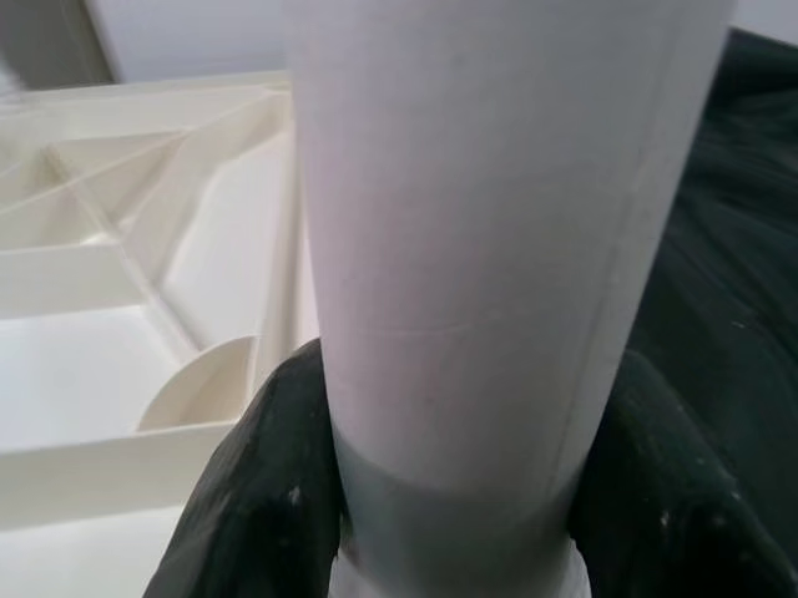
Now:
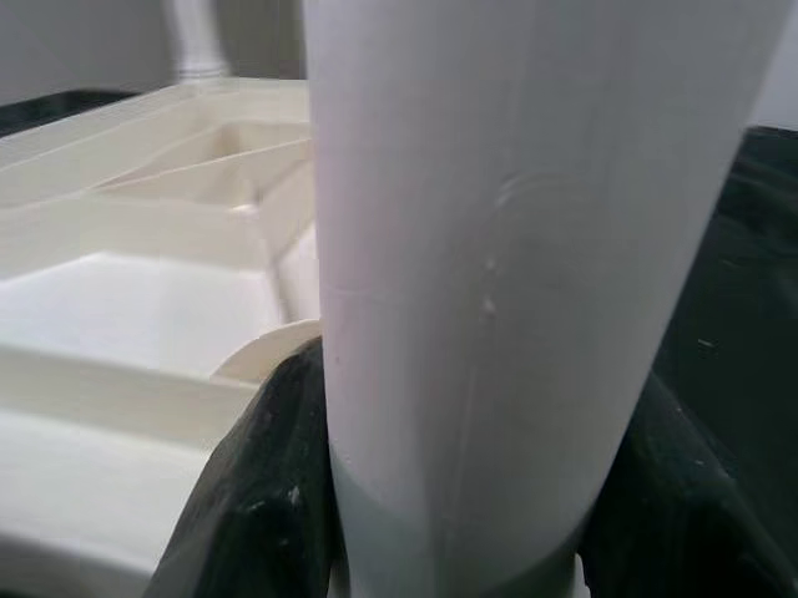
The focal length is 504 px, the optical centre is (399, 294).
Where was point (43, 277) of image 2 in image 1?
out of view
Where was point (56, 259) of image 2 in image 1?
out of view
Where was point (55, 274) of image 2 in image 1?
out of view
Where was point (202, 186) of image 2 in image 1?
[40, 223]
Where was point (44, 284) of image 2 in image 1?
out of view
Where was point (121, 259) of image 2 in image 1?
out of view
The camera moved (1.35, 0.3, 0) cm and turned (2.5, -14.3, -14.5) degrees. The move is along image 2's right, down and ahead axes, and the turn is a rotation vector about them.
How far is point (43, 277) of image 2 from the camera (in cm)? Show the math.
Same point in image 1: out of view, so can't triangulate
Depth by eye ≈ 24.4 cm
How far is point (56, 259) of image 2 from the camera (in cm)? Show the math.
Same point in image 1: out of view, so can't triangulate
Depth by eye ≈ 25.5 cm
